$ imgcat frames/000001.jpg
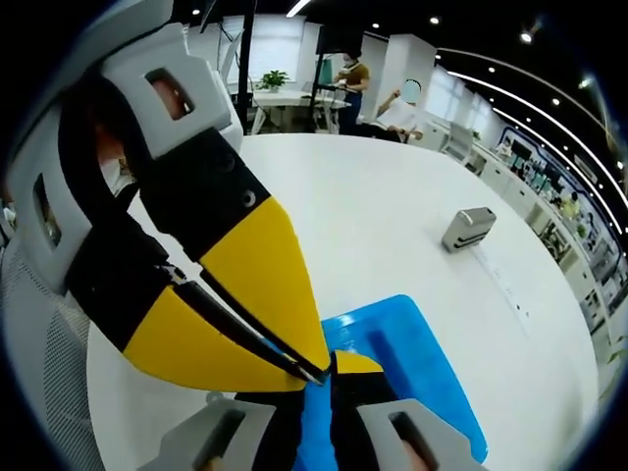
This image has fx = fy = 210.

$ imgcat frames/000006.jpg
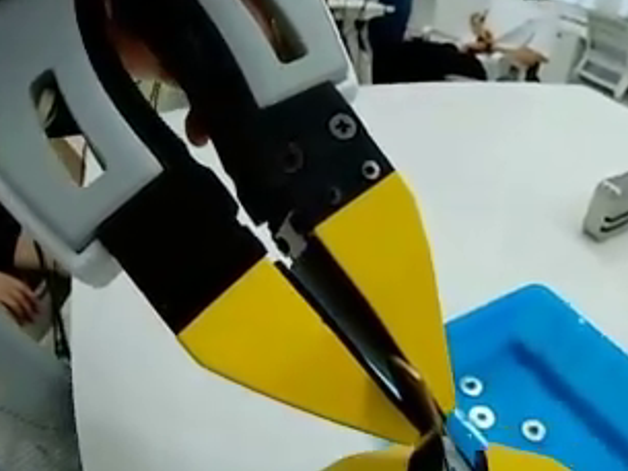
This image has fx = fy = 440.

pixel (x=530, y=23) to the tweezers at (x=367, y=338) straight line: 213 centimetres.
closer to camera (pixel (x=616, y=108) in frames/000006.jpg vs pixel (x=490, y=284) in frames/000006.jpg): Pixel (x=490, y=284) in frames/000006.jpg.
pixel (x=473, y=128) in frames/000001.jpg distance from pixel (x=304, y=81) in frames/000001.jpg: 385 centimetres.
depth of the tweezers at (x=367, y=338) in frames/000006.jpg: 9 centimetres.
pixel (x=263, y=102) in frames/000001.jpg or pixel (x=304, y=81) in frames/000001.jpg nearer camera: Pixel (x=263, y=102) in frames/000001.jpg.
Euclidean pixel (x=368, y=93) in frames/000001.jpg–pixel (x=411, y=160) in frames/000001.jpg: 329 centimetres.
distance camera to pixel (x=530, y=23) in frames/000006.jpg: 169 centimetres.
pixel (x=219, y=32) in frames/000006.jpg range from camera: 8 centimetres.
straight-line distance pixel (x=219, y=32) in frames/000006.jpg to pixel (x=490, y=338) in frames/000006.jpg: 26 centimetres.
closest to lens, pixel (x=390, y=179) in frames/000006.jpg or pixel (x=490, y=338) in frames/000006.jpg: Pixel (x=390, y=179) in frames/000006.jpg.
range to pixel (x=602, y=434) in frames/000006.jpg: 22 centimetres.
